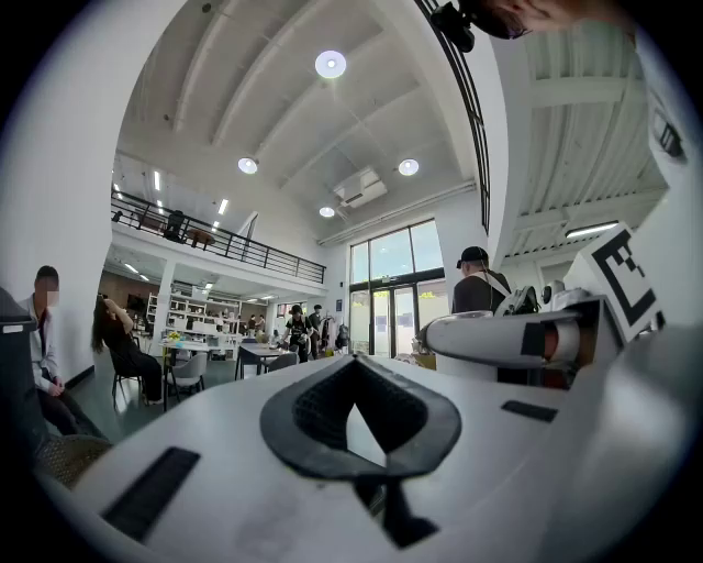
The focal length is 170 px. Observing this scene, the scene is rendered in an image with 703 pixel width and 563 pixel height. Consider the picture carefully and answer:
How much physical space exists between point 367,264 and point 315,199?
311.5 centimetres

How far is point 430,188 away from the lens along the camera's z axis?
448.6 cm

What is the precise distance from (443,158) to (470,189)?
3.922ft

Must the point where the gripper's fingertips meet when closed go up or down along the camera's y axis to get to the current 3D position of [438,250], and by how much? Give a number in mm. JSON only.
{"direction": "up", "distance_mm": 880}

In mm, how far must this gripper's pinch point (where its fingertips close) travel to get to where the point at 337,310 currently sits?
5954

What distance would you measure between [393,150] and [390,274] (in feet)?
12.17

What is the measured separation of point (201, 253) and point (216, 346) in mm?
2357

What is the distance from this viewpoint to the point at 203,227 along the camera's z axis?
12.769 feet

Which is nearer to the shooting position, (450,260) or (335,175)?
(450,260)

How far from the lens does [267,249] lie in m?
4.94

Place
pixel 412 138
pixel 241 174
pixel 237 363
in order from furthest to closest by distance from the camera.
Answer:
1. pixel 241 174
2. pixel 412 138
3. pixel 237 363

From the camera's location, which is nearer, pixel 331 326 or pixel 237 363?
pixel 237 363

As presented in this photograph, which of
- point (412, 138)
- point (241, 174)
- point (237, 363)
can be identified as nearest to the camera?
point (237, 363)

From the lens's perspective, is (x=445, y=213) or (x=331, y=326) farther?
(x=331, y=326)

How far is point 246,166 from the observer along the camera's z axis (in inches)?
122.04

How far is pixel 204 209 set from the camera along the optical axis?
15.583 ft

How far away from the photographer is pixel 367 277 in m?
5.80

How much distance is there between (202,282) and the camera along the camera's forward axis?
4.54 m

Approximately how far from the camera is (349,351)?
214.20 inches

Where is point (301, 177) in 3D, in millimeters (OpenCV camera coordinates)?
(-1678, -3309, 4833)

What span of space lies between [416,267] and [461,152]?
3342mm

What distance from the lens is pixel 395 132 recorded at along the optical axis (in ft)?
10.95

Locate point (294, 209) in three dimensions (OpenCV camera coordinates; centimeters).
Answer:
(-223.9, -267.3, 597.7)

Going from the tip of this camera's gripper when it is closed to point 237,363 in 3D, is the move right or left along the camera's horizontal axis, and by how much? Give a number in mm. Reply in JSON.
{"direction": "left", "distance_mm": 2208}

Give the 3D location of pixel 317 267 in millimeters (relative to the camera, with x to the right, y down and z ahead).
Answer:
(-1414, -429, 6663)

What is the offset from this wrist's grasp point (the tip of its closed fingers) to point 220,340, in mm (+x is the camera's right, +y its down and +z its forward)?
(-3457, 1568, 3389)

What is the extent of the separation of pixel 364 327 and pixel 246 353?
12.147 ft
